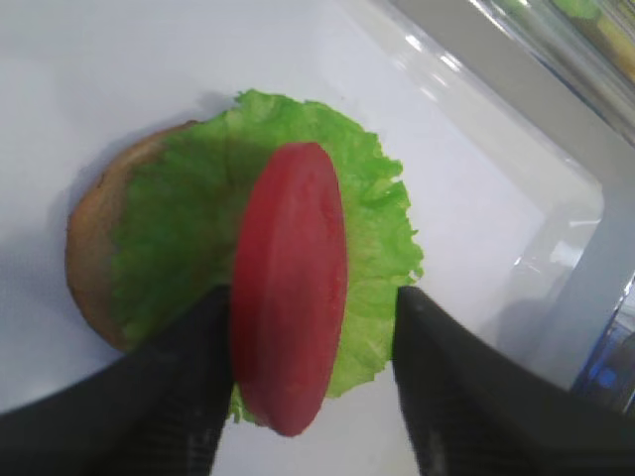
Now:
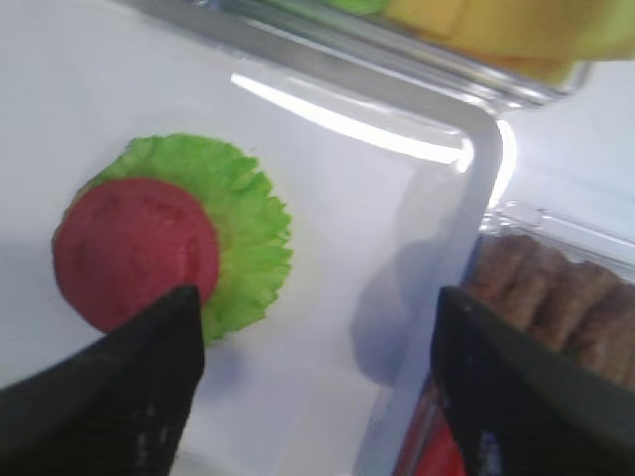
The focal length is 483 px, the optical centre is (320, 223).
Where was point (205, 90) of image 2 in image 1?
[340, 48]
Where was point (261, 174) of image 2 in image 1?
[399, 185]
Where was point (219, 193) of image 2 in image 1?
[348, 202]
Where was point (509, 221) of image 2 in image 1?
out of view
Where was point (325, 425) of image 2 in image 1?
out of view
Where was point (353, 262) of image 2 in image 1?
[457, 313]
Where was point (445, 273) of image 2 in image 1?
[552, 342]
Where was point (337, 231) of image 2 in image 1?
[450, 272]
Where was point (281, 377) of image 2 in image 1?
[343, 447]
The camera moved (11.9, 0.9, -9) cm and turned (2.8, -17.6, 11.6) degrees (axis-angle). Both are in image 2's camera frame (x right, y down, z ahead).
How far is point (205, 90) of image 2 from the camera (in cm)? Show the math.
Same point in image 1: (340, 48)
Lens distortion: small
Without the rotation = (340, 48) rotated by (-2.8, 17.6, -11.6) degrees = (457, 50)
Disparity in x = 457 − 205 = 252 px
Pixels from centre = 457 − 320 = 137 px
Depth = (focal length × move right − pixels from centre × move ahead) ÷ disparity = (483 × 11.9 − 137 × (-9)) ÷ 252 = (5747.7 − (-1233)) ÷ 252 = 6980.7 ÷ 252 = 27.7 cm
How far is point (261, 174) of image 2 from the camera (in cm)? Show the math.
Same point in image 1: (399, 185)
Lens distortion: small
Without the rotation = (399, 185) rotated by (-2.8, 17.6, -11.6) degrees = (555, 173)
Disparity in x = 555 − 261 = 294 px
Pixels from centre = 555 − 320 = 235 px
Depth = (focal length × move right − pixels from centre × move ahead) ÷ disparity = (483 × 11.9 − 235 × (-9)) ÷ 294 = (5747.7 − (-2115)) ÷ 294 = 7862.7 ÷ 294 = 26.7 cm
